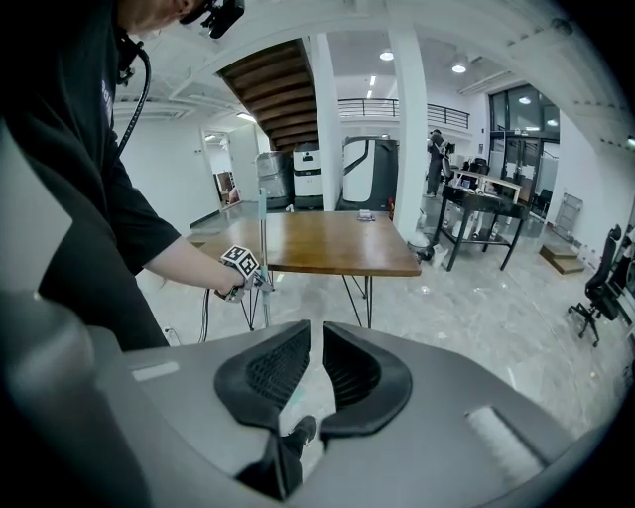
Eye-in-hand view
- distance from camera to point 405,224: 146 centimeters
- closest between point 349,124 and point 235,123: point 235,123
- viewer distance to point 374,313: 108 centimeters
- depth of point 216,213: 308 centimeters
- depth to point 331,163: 169 centimeters
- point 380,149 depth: 149 centimeters
